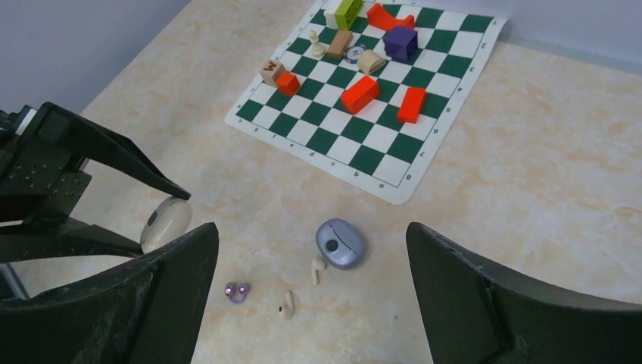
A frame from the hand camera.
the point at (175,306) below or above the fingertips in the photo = below
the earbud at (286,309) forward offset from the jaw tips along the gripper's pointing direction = 5.3 centimetres
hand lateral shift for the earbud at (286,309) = 3.6 centimetres to the left
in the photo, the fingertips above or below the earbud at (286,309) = above
